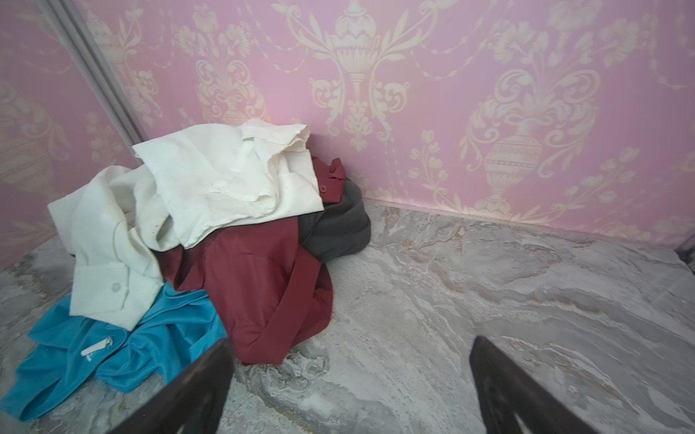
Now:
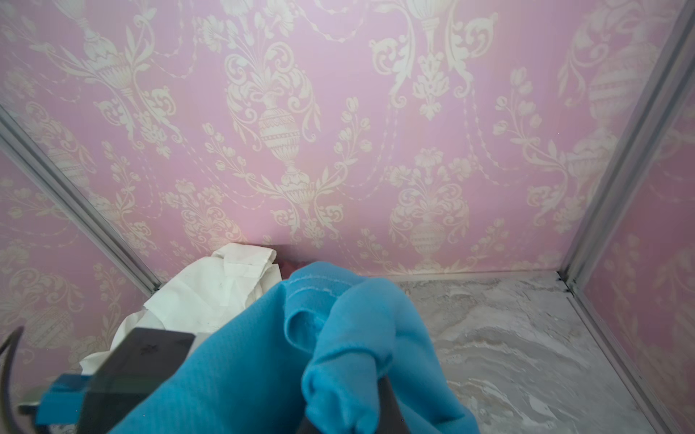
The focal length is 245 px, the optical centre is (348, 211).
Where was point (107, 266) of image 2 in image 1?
[103, 122]
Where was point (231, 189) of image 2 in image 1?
[264, 32]
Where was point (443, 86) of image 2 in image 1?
out of view
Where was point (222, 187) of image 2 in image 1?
[253, 27]
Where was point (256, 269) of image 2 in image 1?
[284, 137]
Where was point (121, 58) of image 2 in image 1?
out of view
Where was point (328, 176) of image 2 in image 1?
[405, 27]
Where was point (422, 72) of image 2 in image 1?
out of view
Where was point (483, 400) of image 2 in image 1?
[572, 374]
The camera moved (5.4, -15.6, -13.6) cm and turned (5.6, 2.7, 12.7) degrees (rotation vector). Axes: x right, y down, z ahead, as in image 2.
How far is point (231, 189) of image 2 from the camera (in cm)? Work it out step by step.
Same point in image 1: (264, 32)
Lens distortion: small, but non-square pixels can throw off triangulation
Estimated depth ≈ 56.9 cm
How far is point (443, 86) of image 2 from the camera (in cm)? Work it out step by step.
Same point in image 1: out of view, so can't triangulate
Estimated depth ≈ 39.8 cm
